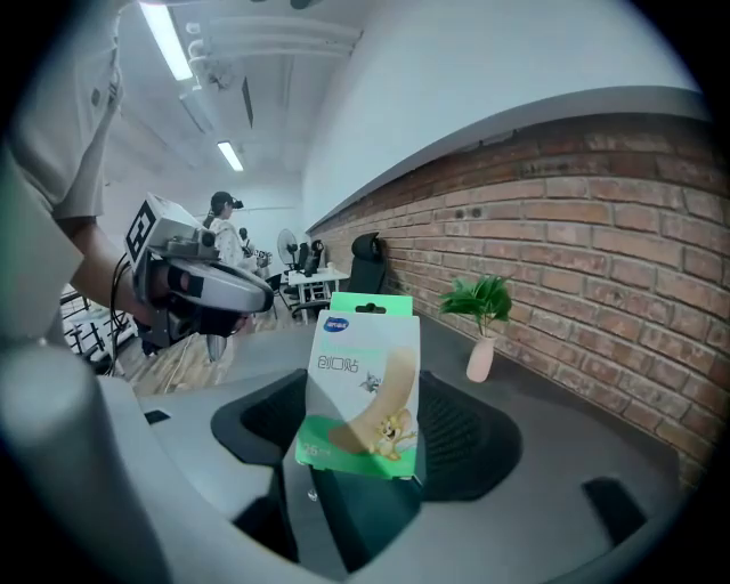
> What's the distance to the bandage box at x=361, y=388 from the camera position (cm)?
8.8 cm
> Give me the depth of the surface at x=373, y=445. Answer in cm.
7.4 cm
> what's the real distance the surface at x=343, y=240 to the bandage box at x=361, y=388
Answer in cm.
188.5 cm
> which of the surface at x=316, y=234 and the surface at x=414, y=248 does the camera see from farther away
the surface at x=316, y=234
